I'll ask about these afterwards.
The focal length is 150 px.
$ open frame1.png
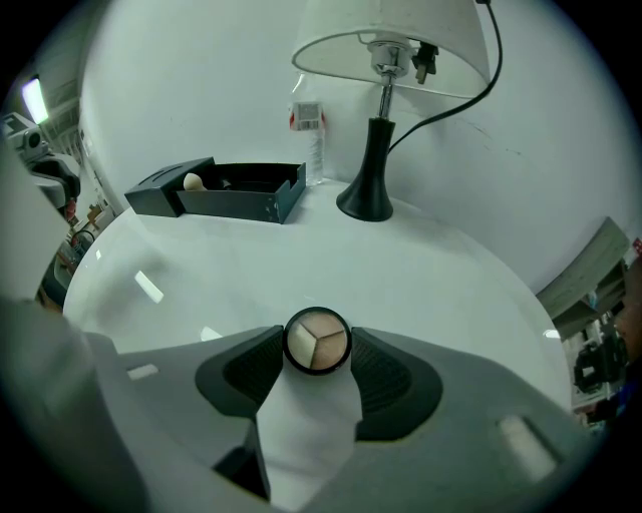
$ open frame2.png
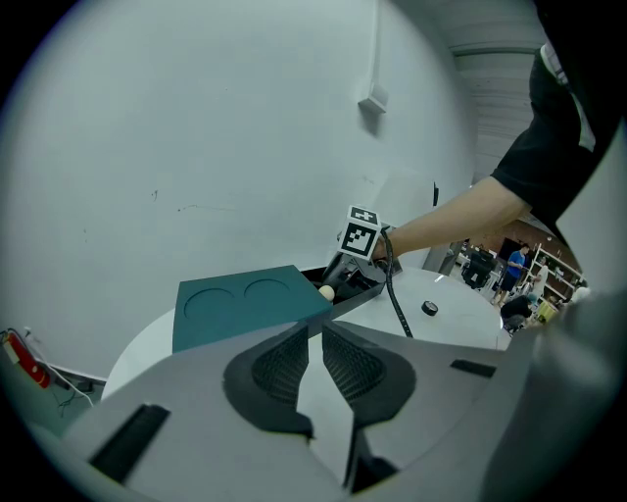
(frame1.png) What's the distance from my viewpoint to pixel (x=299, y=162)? about 26.6 centimetres
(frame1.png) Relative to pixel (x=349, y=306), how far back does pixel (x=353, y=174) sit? about 16.1 centimetres
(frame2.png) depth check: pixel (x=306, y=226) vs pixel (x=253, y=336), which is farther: pixel (x=306, y=226)
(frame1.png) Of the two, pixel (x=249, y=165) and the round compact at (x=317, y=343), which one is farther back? pixel (x=249, y=165)
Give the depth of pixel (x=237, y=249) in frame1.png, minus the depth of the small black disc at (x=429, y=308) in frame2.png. -15.9 centimetres
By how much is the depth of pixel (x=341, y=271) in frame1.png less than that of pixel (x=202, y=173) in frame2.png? 8.3 centimetres
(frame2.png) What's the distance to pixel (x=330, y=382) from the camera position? about 17.9 centimetres
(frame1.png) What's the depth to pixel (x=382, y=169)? about 18.9 centimetres
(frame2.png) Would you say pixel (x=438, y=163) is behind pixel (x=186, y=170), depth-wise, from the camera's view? yes
